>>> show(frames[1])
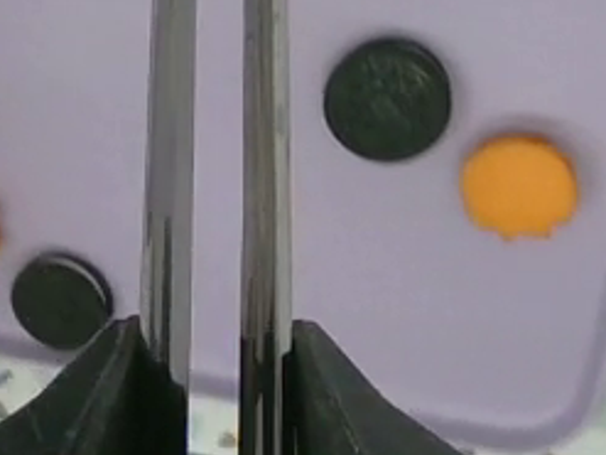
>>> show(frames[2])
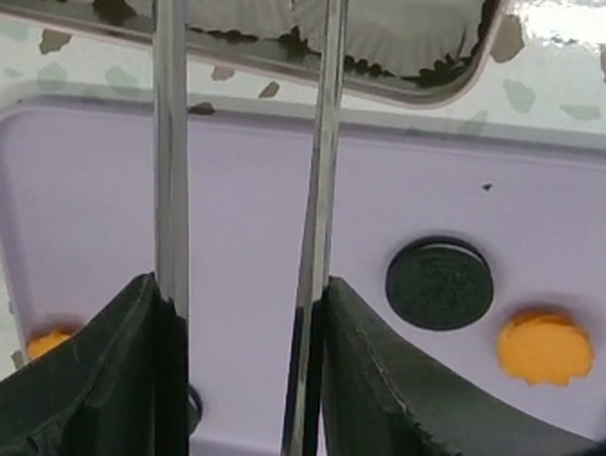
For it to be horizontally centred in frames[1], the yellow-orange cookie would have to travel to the left.
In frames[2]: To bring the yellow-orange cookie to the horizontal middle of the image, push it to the left.
